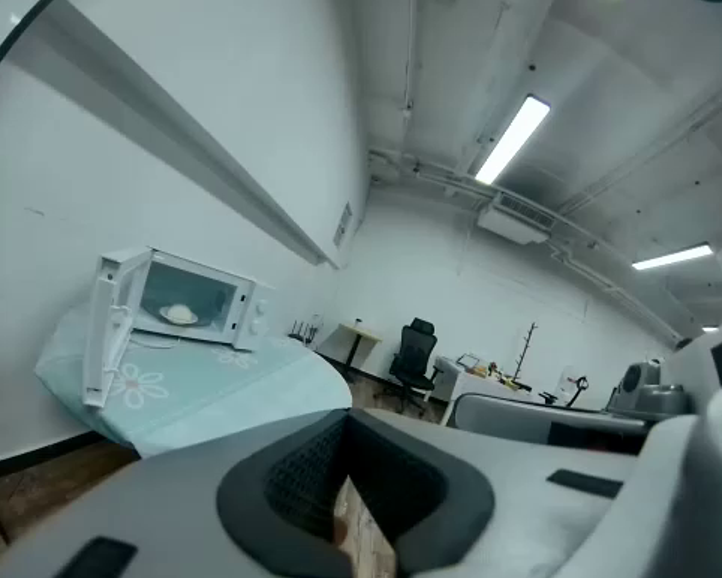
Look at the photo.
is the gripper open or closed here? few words Can't tell for sure
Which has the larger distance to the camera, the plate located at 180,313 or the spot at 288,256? the spot at 288,256
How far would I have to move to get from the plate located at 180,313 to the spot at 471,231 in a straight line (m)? 3.92 meters
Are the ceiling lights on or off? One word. On
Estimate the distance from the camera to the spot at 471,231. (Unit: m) 3.52 meters
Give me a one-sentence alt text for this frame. A wide-angle wrist camera view of a white-walled room with an open white microwave on a table and a black office chair in the background.
